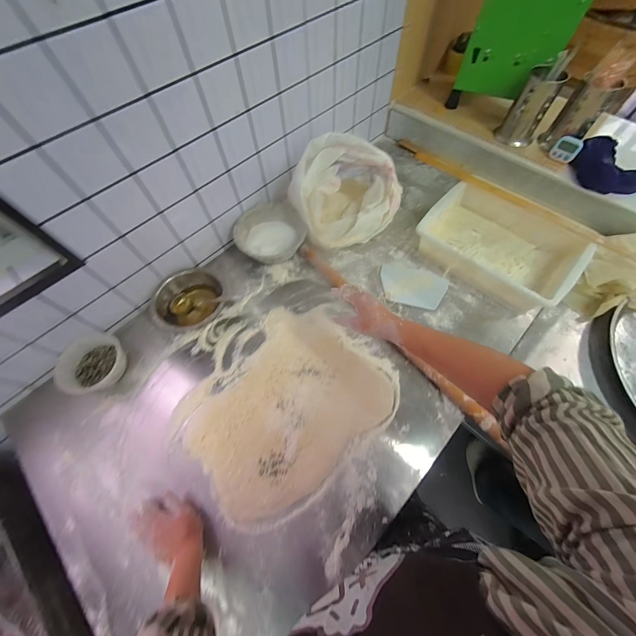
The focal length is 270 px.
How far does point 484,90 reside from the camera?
901mm

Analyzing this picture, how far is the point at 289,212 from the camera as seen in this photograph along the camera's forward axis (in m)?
0.841

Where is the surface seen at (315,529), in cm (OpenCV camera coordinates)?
(-0.4, 41.6, 53.2)

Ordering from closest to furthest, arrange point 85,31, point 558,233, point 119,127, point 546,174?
point 85,31 → point 119,127 → point 558,233 → point 546,174

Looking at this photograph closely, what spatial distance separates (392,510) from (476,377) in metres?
0.368

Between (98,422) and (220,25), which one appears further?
(98,422)

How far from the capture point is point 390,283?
782mm

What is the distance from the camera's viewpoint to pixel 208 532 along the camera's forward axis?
21.20 inches

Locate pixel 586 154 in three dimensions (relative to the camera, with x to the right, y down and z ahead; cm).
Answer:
(78.6, -47.9, 79.1)

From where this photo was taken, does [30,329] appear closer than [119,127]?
No

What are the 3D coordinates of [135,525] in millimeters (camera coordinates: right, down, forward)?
(-349, 396, 516)

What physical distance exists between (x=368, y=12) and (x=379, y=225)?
543 millimetres

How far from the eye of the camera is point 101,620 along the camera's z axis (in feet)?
1.594

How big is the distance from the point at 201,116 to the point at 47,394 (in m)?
0.747

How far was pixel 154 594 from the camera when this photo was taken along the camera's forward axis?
1.668 ft

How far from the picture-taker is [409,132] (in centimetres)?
110.3

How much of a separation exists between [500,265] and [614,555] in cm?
75.4

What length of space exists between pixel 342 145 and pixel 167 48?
0.436 m

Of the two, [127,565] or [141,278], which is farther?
[141,278]

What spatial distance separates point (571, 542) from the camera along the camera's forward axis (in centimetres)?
20.6

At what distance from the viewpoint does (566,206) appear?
0.831m

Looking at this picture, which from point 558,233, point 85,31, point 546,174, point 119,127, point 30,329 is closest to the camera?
point 85,31

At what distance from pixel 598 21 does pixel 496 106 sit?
114.6 cm
